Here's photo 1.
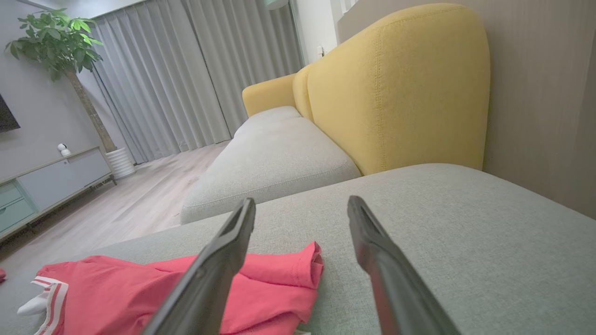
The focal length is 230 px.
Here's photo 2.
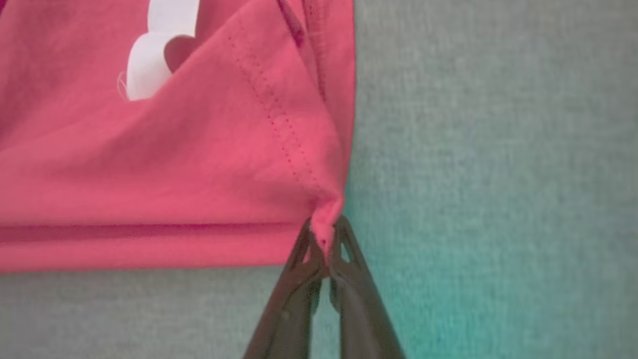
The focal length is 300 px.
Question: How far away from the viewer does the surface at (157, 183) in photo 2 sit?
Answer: Around 0.12 meters.

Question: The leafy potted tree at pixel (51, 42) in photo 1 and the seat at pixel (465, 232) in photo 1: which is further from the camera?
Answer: the leafy potted tree

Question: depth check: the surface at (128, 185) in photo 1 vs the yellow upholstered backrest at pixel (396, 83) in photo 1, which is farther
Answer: The surface at (128, 185) in photo 1 is more distant.

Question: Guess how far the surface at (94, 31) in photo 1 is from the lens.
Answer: Approximately 3.06 meters.

